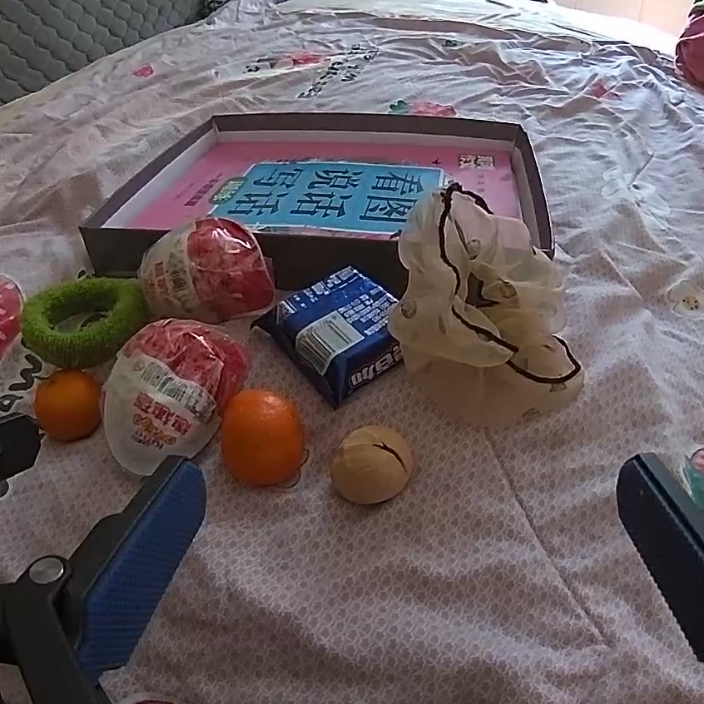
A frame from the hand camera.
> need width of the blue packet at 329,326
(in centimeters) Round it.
6 centimeters, roughly.
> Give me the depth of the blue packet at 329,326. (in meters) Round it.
That's 0.24 meters.
